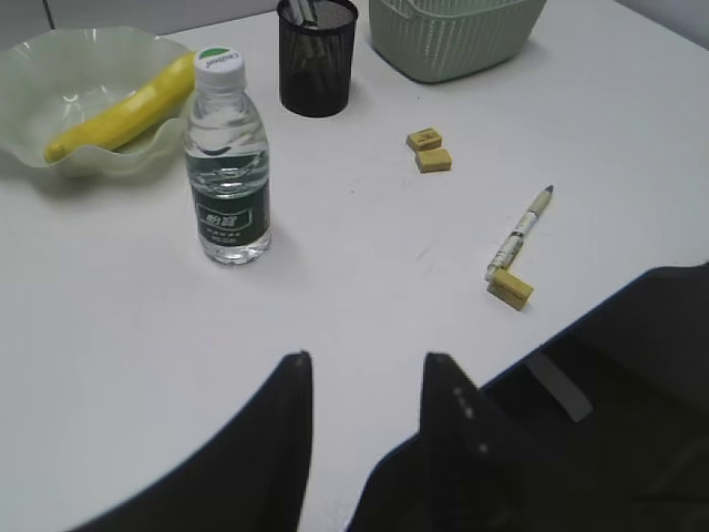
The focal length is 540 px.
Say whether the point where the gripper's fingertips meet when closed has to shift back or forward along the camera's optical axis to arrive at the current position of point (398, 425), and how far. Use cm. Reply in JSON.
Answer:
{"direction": "forward", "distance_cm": 24.6}

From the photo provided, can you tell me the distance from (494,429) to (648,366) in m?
1.182

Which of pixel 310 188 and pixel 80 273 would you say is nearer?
pixel 80 273

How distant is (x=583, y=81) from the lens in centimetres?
67.9

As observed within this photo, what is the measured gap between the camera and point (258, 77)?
62.3 centimetres

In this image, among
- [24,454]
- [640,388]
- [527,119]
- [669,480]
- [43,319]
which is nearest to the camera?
[24,454]

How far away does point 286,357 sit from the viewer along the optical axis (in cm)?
11.4

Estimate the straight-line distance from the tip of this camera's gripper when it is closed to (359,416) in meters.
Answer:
0.261

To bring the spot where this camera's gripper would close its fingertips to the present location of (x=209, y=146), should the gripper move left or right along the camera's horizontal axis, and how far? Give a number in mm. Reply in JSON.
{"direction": "left", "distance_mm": 96}

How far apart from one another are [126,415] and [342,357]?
14.7 cm

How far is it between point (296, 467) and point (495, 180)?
48.0 cm

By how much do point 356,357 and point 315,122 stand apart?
28.1 centimetres

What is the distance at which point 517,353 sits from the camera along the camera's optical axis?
0.413m

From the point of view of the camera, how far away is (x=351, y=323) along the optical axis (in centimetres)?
41.6

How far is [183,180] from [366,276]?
0.195 m

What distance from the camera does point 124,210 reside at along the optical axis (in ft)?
1.545

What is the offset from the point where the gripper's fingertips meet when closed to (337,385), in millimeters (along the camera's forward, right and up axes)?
(261, -15, -66)

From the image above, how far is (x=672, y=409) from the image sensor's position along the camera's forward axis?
113.3 cm

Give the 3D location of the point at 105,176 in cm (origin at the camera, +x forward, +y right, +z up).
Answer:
(49.6, -22.5, 6.2)

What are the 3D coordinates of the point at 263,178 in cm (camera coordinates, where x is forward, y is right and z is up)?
(38.8, -6.5, 4.7)

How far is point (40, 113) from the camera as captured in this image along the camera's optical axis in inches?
20.92

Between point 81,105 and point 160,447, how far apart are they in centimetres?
37.3

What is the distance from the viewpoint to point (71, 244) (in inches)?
17.39

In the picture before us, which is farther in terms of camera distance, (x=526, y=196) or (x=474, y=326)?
(x=526, y=196)

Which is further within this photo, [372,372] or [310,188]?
[310,188]

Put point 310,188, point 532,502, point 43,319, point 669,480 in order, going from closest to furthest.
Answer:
point 532,502, point 43,319, point 310,188, point 669,480

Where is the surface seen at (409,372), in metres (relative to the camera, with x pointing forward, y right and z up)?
(0.392, 0.039, -0.092)
